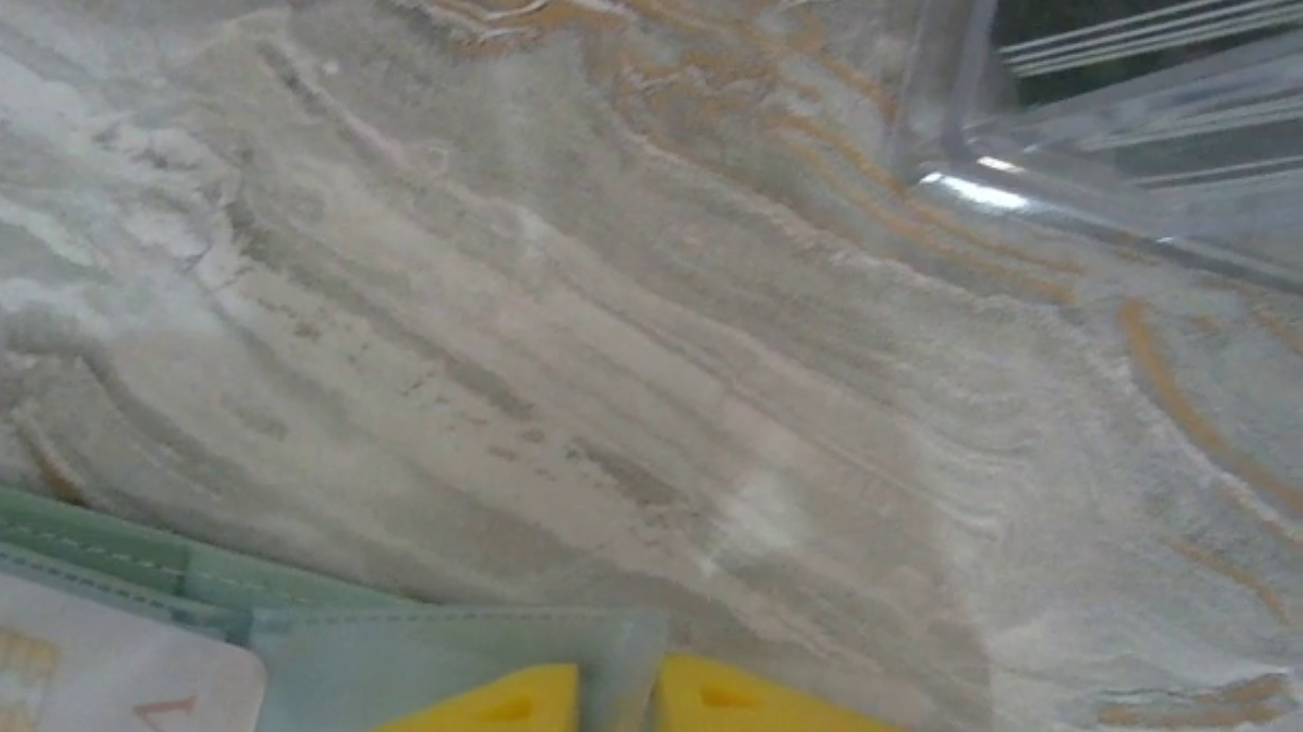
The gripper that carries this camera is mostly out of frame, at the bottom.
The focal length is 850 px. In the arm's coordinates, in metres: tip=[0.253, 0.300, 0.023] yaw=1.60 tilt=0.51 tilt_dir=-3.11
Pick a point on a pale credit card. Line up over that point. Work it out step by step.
Pale credit card: at (75, 724)
Spot straight below the gripper: (618, 689)
Offset right in the image ~ -0.058 m
Offset up in the image ~ -0.001 m
Image right, in the arm's axes = (cos(yaw), sin(yaw)) = (cos(1.60), sin(1.60)) = (-0.029, 1.000)
Image up, in the arm's axes = (-sin(yaw), cos(yaw)) = (-1.000, -0.029)
Move = offset right * image right + offset up * image up = -0.058 * (-0.029, 1.000) + (-0.001) * (-1.000, -0.029) = (0.003, -0.058) m
Target = tip + move = (0.253, 0.300) + (0.003, -0.058) = (0.256, 0.242) m
Distance to move = sqrt(0.003**2 + (-0.058)**2) = 0.058 m
Lined up already (within 0.02 m)? 0.058 >= 0.02, so no
